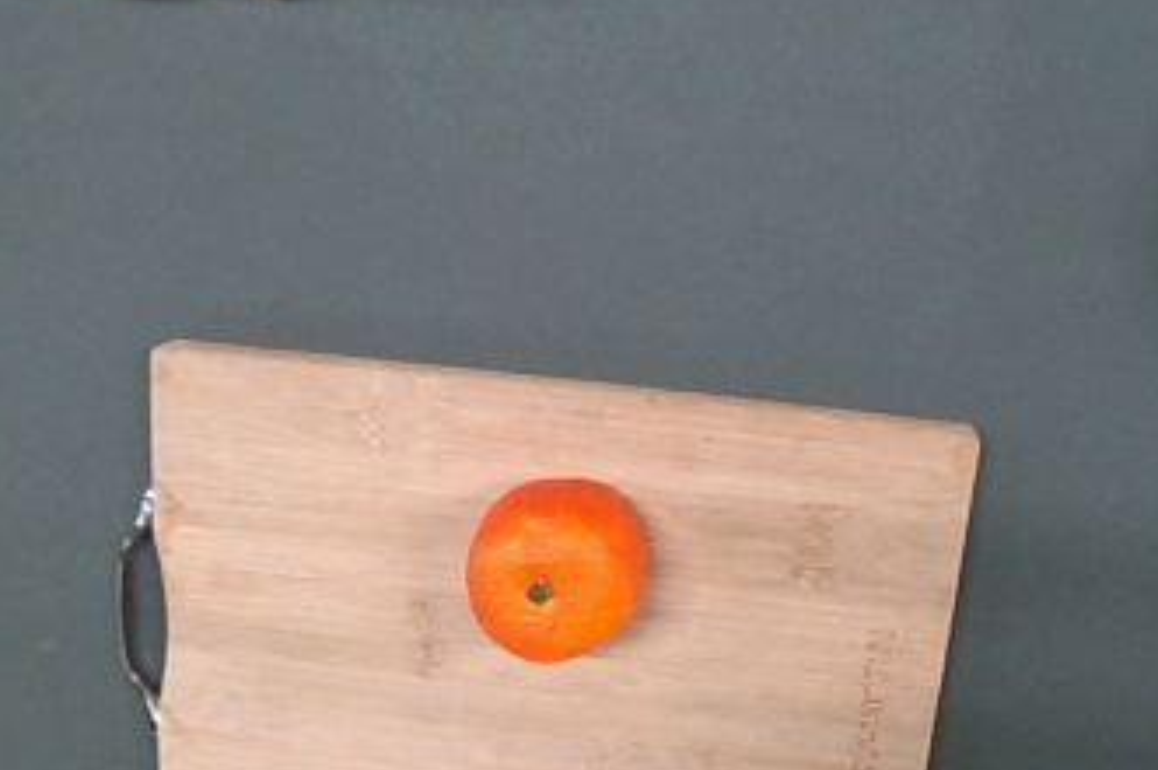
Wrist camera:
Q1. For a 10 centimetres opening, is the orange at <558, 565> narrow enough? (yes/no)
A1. yes

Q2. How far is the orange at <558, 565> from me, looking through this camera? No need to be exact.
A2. 50 centimetres

